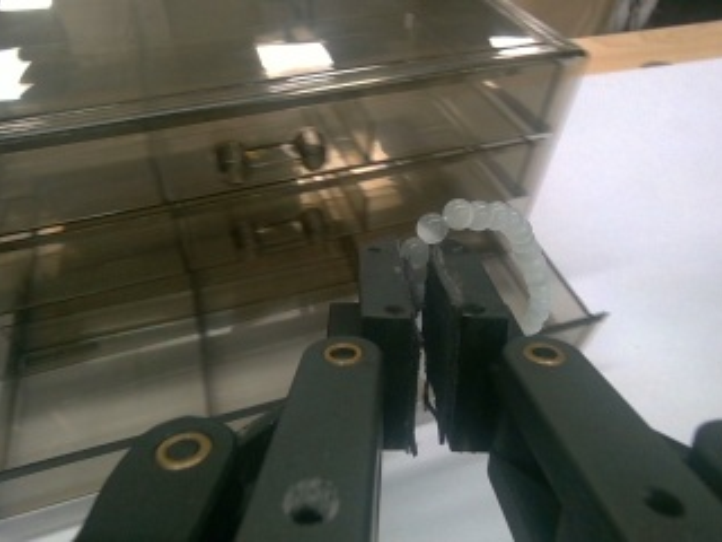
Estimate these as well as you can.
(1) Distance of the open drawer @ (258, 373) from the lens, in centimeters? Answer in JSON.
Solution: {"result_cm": 20}
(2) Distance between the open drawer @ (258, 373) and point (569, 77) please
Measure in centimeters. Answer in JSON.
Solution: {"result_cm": 17}
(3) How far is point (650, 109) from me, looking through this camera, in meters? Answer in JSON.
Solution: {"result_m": 0.35}
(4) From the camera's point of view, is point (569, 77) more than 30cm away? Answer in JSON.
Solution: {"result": false}
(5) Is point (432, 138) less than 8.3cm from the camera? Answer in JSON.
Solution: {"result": false}
